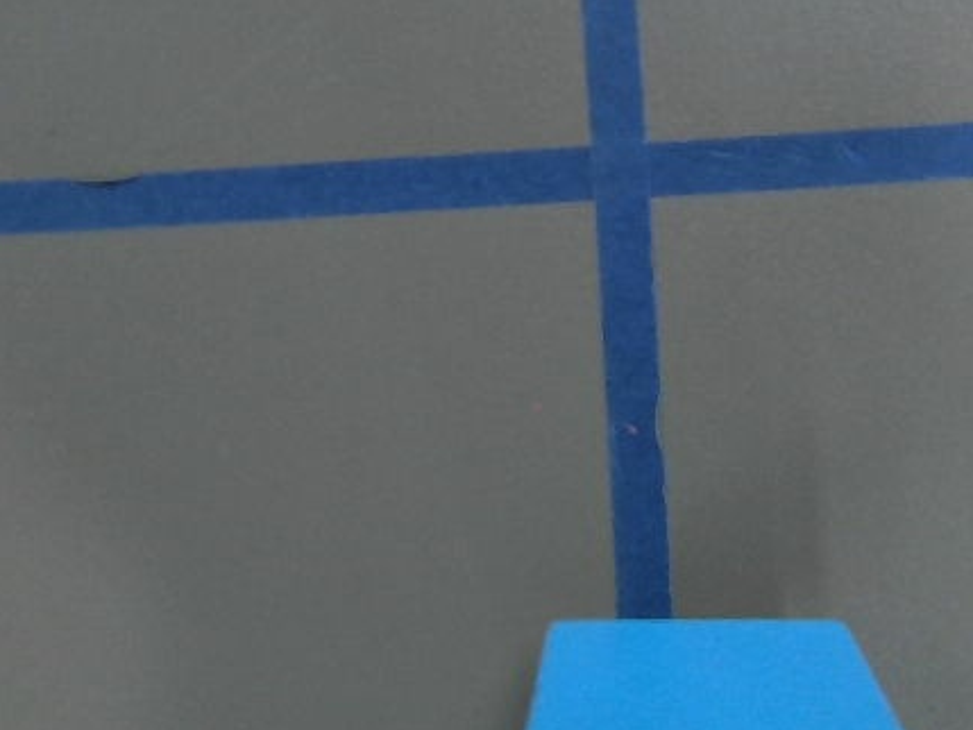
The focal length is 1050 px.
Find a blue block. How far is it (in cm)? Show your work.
Pixel: (663, 715)
Endpoints: (531, 716), (894, 716)
Span in the image = 894 - 531 = 363 px
True span ≈ 4.6 cm
Distance = focal length × true span / span in the image = 1050 × 4.6 / 363 = 13.3 cm
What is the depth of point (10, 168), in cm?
19.7
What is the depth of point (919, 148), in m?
0.189
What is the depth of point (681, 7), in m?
0.191
